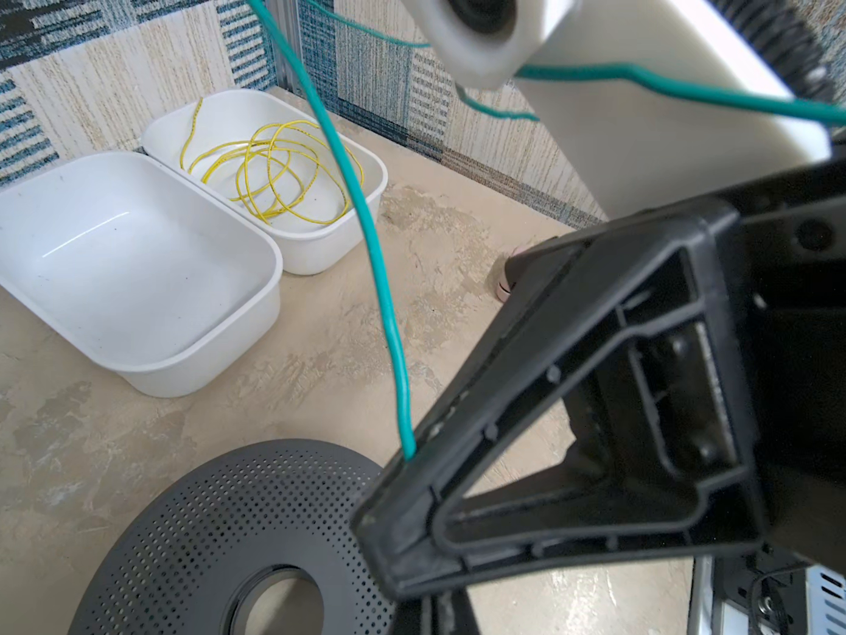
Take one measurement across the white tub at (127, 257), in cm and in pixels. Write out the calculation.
Real span ~ 25.1 cm
Edges: (32, 177), (245, 351)
Span in the image = sqrt((245 - 32)**2 + (351 - 177)**2) = 275 px
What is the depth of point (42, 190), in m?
0.381
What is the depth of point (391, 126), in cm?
66.5
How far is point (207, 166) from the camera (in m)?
0.493
